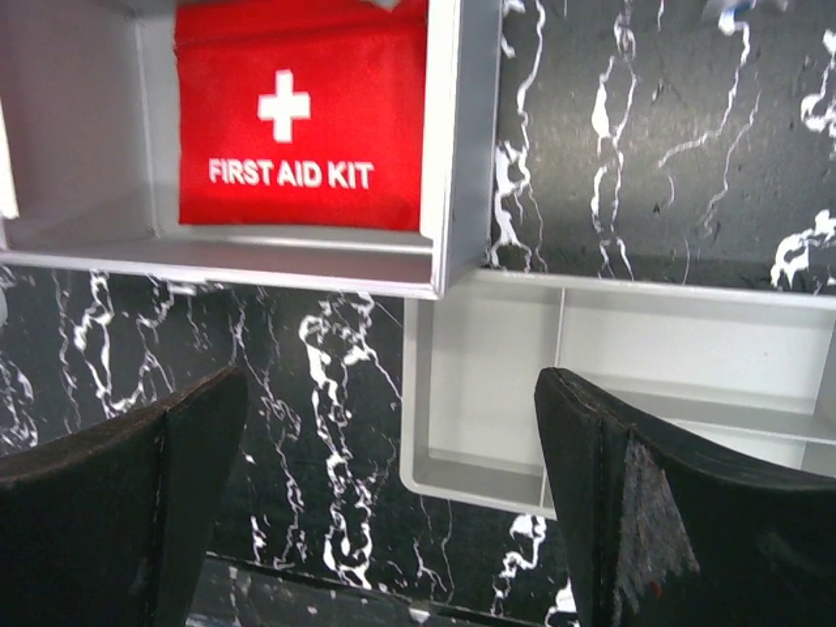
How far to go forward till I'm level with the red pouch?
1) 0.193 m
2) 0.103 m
1) 0.193 m
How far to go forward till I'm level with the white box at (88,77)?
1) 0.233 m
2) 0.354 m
1) 0.233 m
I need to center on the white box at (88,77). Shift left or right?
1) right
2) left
2) left
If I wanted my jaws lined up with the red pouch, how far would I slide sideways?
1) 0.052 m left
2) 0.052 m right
1) 0.052 m left
